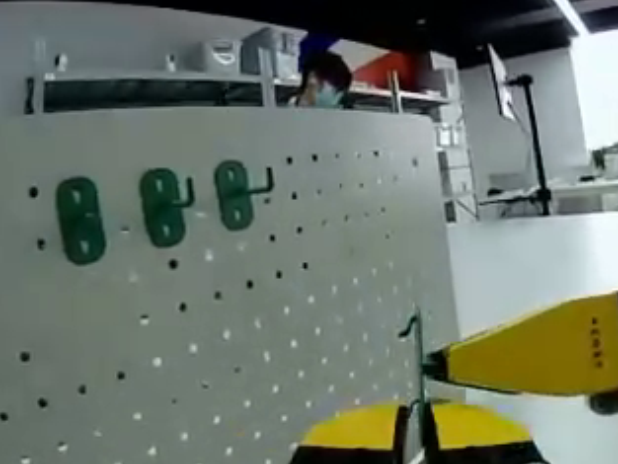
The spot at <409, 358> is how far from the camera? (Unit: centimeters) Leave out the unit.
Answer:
39.9
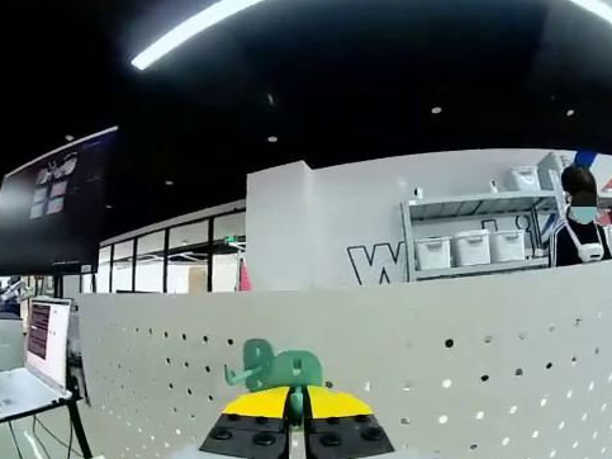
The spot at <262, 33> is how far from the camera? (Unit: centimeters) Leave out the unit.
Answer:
163.5
